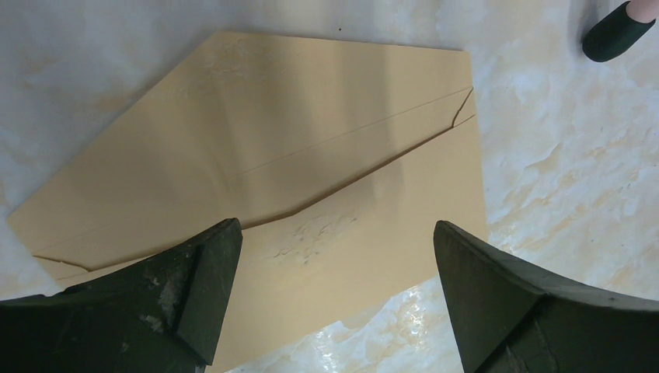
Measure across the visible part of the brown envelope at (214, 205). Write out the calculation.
Actual size ~ 21.9 cm
Opposite edges: (56, 277), (471, 89)
Apparent size = sqrt((471 - 56)**2 + (277 - 89)**2) = 456 px
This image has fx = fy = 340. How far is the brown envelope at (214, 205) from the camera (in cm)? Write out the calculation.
Depth = focal length * actual size / apparent size = 340 * 21.9 / 456 = 16.3 cm
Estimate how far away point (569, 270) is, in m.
0.253
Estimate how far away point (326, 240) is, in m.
0.183
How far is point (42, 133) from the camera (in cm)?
12.9
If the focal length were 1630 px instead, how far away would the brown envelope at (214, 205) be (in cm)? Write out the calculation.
Depth = focal length * actual size / apparent size = 1630 * 21.9 / 456 = 78.3 cm
